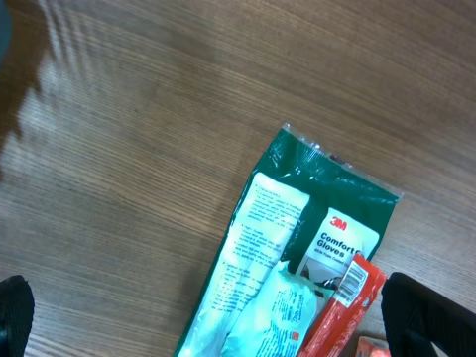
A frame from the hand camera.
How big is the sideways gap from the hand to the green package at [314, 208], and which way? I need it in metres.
0.084 metres to the right
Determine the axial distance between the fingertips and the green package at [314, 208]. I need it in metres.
0.163 metres
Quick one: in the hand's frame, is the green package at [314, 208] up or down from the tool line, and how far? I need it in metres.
0.070 metres down
